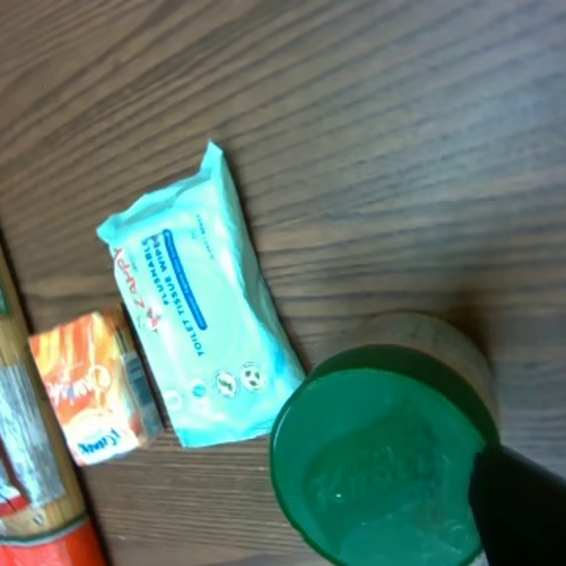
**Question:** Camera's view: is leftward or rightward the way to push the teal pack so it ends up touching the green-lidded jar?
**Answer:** Rightward

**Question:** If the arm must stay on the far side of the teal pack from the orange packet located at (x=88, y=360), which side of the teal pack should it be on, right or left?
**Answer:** Right

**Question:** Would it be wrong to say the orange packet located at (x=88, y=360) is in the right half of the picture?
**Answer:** Yes

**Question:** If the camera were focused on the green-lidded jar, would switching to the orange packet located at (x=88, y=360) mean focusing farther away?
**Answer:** Yes

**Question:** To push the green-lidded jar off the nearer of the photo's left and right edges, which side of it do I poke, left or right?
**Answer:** Left

